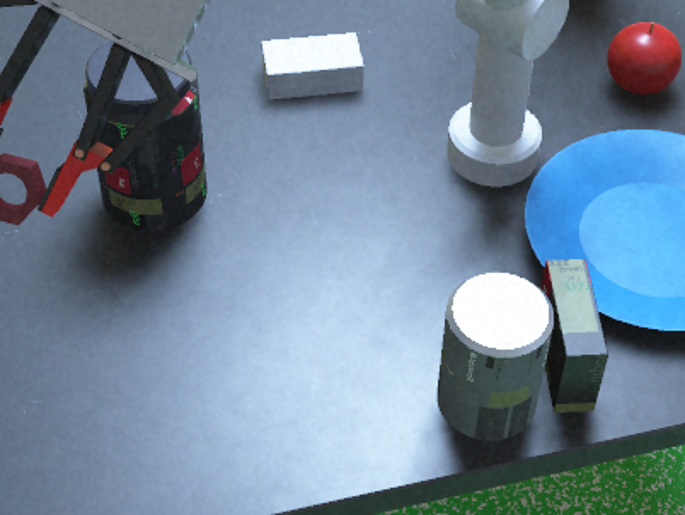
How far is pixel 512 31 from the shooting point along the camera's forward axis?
104.4cm

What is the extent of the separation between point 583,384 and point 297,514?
22.5cm

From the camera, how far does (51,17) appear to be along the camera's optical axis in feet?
2.29

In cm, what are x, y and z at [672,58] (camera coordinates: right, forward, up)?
(28.9, 121.1, 17.4)

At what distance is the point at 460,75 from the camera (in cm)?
126.4

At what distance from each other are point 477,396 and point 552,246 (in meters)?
0.20

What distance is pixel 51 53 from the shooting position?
1276mm

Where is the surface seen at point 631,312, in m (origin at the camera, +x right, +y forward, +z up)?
(0.222, 1.067, -0.043)

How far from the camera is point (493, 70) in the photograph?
1096 mm

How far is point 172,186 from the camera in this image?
109.7 cm

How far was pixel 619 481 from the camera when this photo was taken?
170.8cm

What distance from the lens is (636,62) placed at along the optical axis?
1.21 metres
